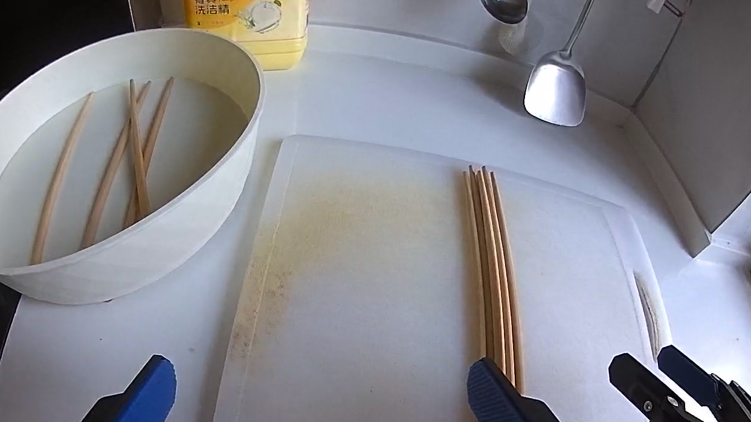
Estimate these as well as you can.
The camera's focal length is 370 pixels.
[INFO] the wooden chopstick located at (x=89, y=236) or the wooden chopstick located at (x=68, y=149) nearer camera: the wooden chopstick located at (x=89, y=236)
